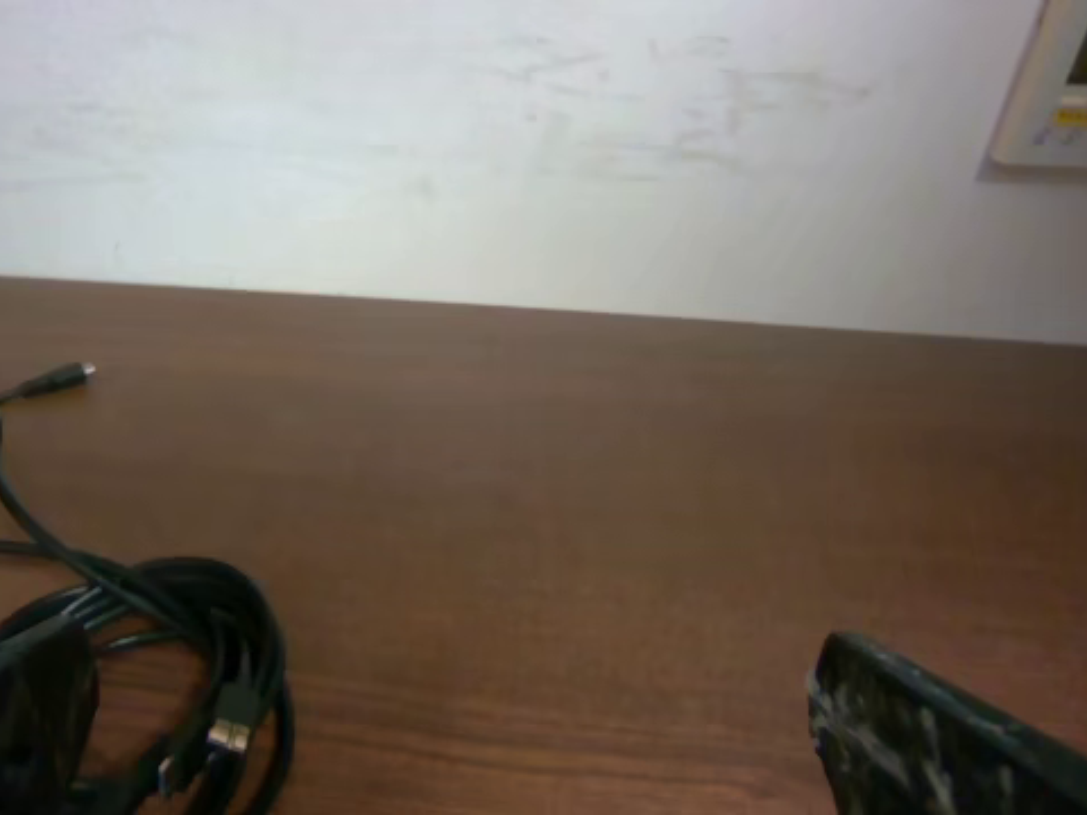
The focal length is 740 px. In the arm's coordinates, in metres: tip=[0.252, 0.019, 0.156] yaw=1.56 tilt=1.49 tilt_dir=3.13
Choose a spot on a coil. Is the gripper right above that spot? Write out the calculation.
Coil: at (170, 635)
Going straight down, the gripper lands: below the picture
Gap right in the picture ≈ -0.117 m
Gap up in the picture ≈ 0.154 m
Picture right, in the arm's axes = (cos(yaw), sin(yaw)) = (cos(1.56), sin(1.56)) = (0.011, 1.000)
Picture up, in the arm's axes = (-sin(yaw), cos(yaw)) = (-1.000, 0.011)
Move = gap right × picture right + gap up × picture up = -0.117 × (0.011, 1.000) + 0.154 × (-1.000, 0.011) = (-0.155, -0.115) m
New position = tip + move = (0.252, 0.019) + (-0.155, -0.115) = (0.097, -0.096) m
Length of the move = √((-0.155)² + (-0.115)²) = 0.193 m
Lined up (within 0.02 m)? 0.193 ≥ 0.02, so no
